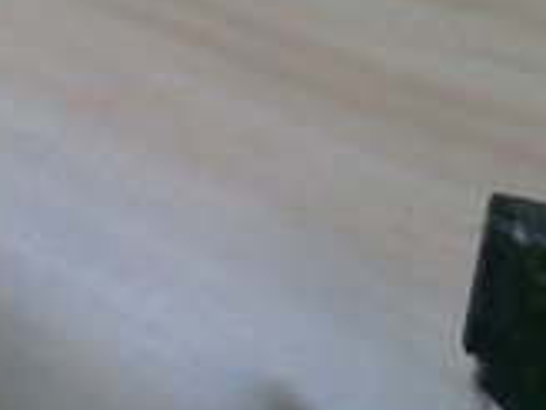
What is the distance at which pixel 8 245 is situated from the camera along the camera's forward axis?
116mm

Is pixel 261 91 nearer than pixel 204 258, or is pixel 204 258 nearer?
pixel 204 258

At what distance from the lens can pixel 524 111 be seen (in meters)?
0.17

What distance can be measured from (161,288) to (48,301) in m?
0.02

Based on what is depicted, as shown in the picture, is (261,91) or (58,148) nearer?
(58,148)

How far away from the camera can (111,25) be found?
0.15 m

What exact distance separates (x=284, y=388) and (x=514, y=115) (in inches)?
3.38

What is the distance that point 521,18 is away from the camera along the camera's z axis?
0.19 meters

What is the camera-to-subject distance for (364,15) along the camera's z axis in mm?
171

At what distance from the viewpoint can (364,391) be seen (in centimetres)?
12.6

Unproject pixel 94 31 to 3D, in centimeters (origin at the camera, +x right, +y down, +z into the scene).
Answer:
(-3.6, -3.5, 14.3)

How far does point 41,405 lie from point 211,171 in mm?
53

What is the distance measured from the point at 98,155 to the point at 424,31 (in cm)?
8.5

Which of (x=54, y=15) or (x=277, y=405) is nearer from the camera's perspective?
(x=277, y=405)

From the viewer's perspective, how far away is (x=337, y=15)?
168 mm

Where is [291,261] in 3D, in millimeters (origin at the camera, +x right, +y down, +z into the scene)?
(3, 10, 133)

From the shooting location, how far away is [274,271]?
0.430 feet

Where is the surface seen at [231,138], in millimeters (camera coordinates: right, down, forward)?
(-9, -13, 142)

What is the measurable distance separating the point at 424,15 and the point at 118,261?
0.10m

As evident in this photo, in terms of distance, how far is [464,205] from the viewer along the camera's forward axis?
0.15 metres
